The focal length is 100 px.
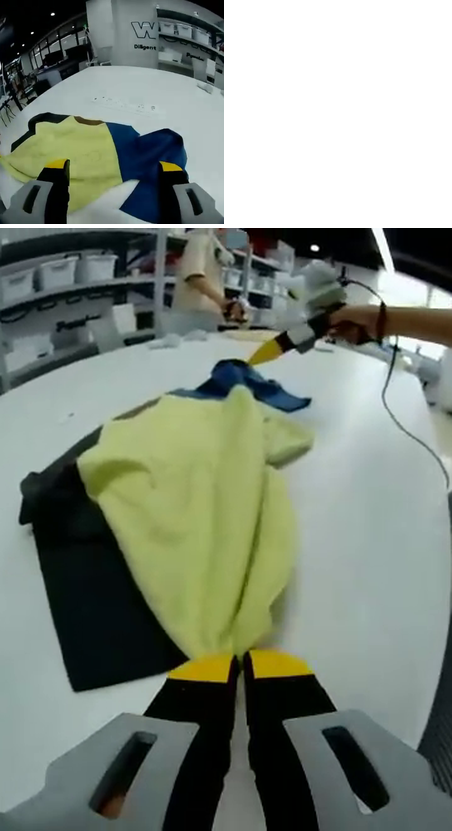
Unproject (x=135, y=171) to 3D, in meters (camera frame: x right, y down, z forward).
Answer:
(0.044, 0.111, 0.157)

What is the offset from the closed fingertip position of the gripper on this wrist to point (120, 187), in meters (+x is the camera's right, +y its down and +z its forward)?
(0.004, 0.081, 0.021)

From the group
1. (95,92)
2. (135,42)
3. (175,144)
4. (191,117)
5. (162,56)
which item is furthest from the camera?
(135,42)

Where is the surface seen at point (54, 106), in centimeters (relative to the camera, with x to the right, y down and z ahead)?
(-27.2, -2.8, 40.4)

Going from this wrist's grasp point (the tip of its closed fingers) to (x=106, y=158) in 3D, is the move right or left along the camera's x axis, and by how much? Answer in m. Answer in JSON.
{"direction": "left", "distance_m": 0.024}

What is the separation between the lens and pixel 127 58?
2245mm

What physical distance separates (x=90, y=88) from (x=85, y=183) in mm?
435

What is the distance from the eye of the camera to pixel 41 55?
12.160ft

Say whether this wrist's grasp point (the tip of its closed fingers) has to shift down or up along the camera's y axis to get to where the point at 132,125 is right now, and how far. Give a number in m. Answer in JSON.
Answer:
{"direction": "up", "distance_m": 0.025}

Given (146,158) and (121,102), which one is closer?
(146,158)

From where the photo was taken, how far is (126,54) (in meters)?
2.18

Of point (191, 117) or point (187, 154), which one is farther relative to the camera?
point (191, 117)

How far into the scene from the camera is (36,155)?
19.8cm

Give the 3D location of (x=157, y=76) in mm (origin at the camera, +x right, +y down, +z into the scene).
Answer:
(311, -246, 589)

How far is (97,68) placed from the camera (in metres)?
0.87

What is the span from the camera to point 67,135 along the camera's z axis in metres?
0.25

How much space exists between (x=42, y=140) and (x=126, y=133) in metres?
0.25

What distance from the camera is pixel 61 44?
120.64 inches

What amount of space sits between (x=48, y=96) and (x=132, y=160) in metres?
0.60

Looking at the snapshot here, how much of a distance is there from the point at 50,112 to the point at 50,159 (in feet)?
0.78

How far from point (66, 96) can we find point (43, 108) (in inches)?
5.53

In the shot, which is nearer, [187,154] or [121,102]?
[187,154]

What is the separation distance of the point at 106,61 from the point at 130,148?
2137 millimetres

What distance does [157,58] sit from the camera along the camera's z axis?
4.771ft

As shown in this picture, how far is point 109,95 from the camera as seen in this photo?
41.5 cm

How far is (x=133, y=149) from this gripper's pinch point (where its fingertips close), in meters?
0.09

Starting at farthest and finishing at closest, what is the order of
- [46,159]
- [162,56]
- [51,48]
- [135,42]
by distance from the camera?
[51,48] > [135,42] > [162,56] > [46,159]
